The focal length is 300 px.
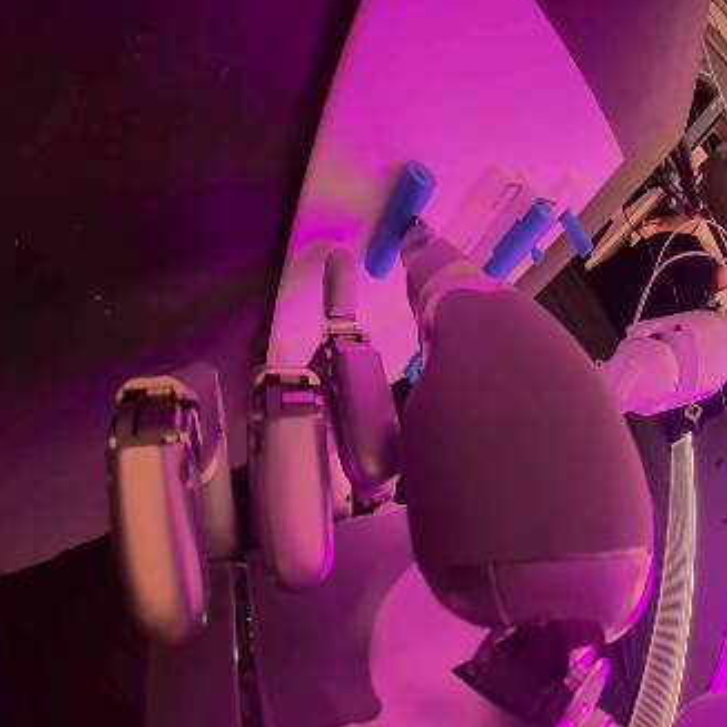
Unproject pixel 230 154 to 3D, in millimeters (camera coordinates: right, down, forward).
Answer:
(-42, -50, 79)

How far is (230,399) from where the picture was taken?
19.9cm

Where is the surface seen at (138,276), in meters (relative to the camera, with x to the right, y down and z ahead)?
(-0.082, -0.023, 0.091)

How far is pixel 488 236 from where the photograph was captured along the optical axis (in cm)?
17.7

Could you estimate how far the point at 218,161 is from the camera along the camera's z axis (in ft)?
0.26

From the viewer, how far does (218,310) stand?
0.426ft

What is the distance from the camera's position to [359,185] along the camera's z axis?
0.11m

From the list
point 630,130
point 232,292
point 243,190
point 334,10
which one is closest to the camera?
point 334,10

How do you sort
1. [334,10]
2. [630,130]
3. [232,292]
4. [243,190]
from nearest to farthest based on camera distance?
[334,10], [243,190], [232,292], [630,130]

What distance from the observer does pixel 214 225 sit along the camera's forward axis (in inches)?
3.77

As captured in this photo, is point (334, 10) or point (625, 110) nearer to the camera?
point (334, 10)

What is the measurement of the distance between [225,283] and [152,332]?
3.8 centimetres

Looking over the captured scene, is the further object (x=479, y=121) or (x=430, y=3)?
(x=479, y=121)

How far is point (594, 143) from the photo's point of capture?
171mm

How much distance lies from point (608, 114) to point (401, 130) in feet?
0.65

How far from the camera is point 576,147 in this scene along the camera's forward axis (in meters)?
0.16

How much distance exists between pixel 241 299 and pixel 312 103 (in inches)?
3.08

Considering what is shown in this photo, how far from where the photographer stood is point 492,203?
0.486ft

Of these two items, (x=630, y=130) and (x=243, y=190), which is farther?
(x=630, y=130)

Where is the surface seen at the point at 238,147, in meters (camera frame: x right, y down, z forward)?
(-0.040, -0.052, 0.079)

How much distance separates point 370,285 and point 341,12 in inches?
4.82

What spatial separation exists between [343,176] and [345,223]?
0.02 metres

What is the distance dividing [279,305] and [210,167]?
71 millimetres
